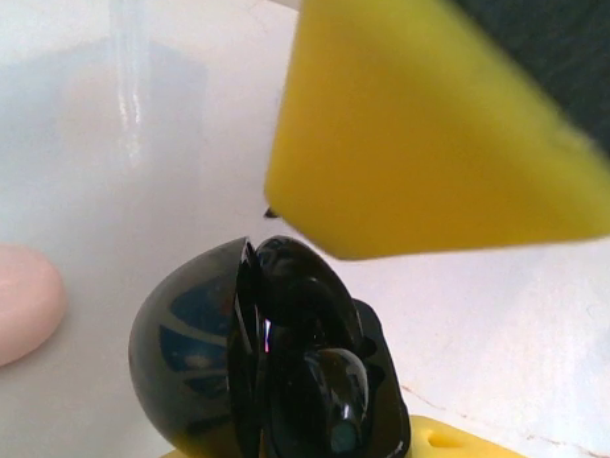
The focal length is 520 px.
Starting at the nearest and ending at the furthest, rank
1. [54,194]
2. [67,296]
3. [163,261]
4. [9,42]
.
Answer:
[67,296] < [163,261] < [54,194] < [9,42]

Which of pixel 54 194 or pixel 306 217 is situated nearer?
pixel 306 217

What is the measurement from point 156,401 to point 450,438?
4.3cm

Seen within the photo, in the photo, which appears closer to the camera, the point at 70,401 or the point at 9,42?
the point at 70,401

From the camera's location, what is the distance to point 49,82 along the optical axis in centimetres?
33.5

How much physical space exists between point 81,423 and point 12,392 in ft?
0.08

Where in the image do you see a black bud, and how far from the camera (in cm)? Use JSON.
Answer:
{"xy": [338, 403], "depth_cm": 6.4}

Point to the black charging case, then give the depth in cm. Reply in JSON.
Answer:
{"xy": [197, 360], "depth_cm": 6.3}

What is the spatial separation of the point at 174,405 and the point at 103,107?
0.29 m

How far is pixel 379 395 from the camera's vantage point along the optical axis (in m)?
0.07

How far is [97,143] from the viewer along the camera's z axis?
28.8 centimetres

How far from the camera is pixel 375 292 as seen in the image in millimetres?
230

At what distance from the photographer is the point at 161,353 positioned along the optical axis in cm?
6.6

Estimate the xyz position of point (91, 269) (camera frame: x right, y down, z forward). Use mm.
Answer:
(-84, 16, 209)

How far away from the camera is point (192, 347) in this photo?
6.4 centimetres

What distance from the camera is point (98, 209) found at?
241 mm

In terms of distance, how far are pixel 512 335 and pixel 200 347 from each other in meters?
0.19

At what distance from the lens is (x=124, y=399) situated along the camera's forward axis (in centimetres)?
16.5

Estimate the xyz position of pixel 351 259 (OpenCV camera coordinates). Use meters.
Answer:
(0.006, 0.004, 0.067)
